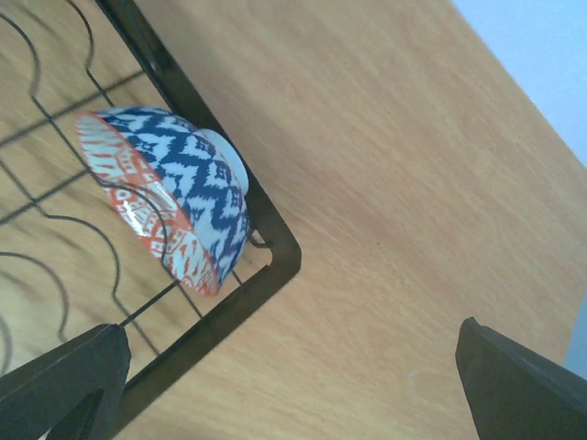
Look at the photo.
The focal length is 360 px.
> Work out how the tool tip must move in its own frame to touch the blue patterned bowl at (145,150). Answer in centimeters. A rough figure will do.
The gripper should go 6 cm to the left, 3 cm up and 7 cm forward.
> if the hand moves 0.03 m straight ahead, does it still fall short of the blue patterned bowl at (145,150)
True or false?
True
